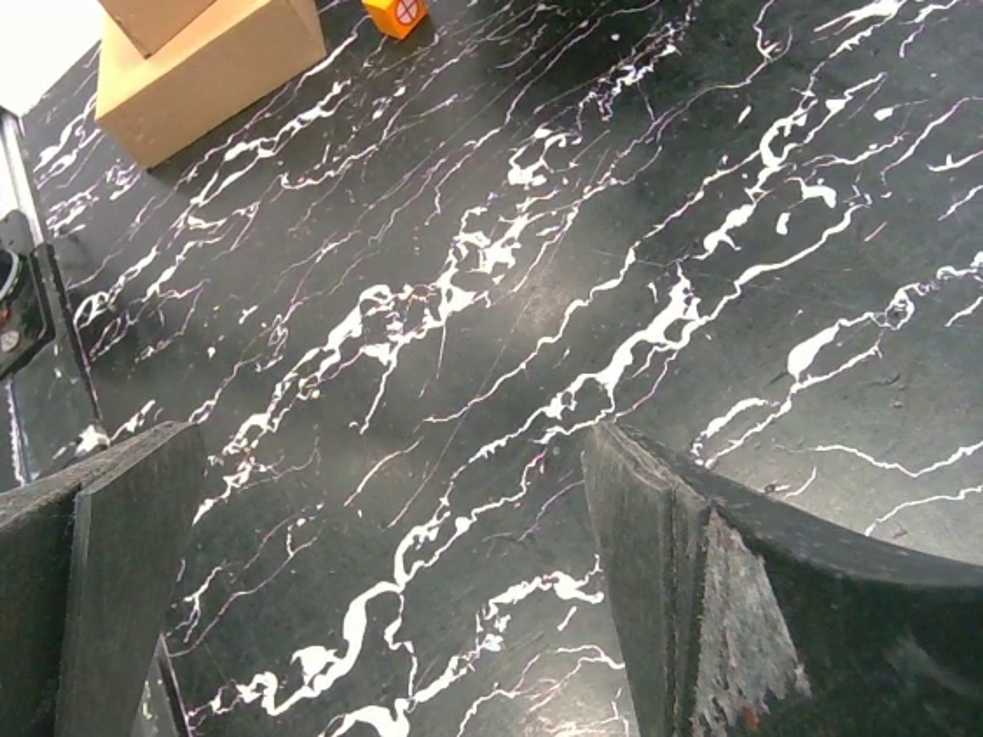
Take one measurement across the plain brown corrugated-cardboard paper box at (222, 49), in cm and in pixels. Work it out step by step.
Physical size: about 18.8 cm
Endpoints: (97, 108), (314, 7)
Size in pixels = sqrt((314 - 97)^2 + (108 - 7)^2) = 239 px
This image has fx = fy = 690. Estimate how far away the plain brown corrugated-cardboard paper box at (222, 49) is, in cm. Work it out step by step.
Distance from the camera = focal length * physical size / size in pixels = 690 * 18.8 / 239 = 54.3 cm
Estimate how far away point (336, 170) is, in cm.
46.8
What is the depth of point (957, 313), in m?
0.262
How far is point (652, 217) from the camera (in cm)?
34.1
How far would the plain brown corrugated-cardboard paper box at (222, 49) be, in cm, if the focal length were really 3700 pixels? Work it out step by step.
Distance from the camera = focal length * physical size / size in pixels = 3700 * 18.8 / 239 = 291.0 cm
